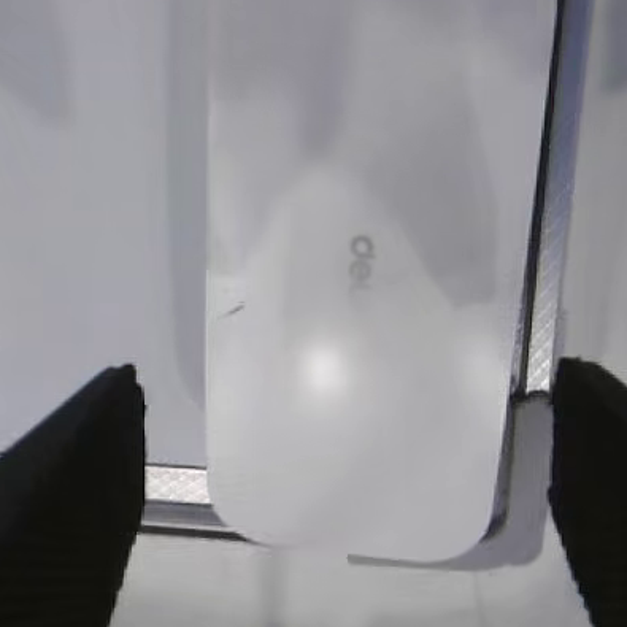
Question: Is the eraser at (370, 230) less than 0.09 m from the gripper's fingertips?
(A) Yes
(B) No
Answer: (A)

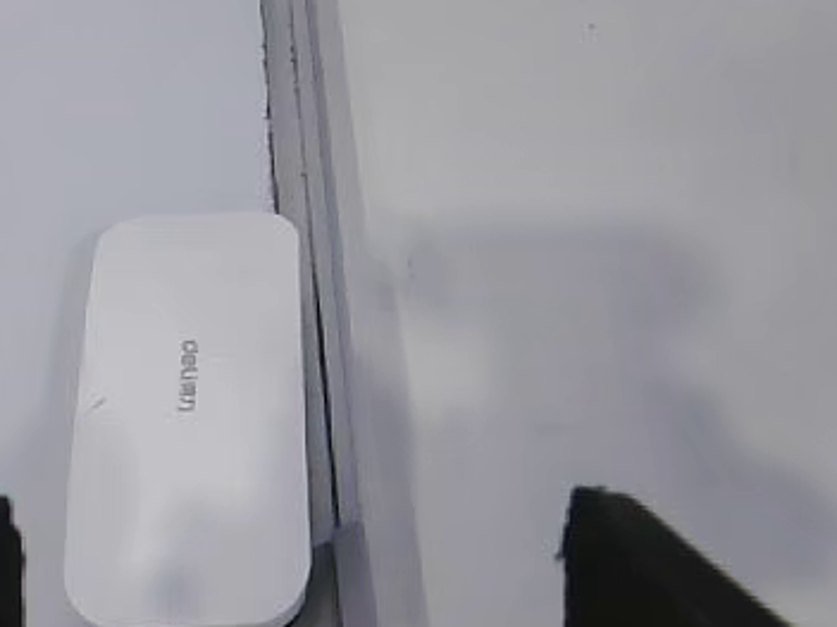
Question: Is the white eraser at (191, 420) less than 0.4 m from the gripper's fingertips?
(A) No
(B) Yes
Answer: (B)

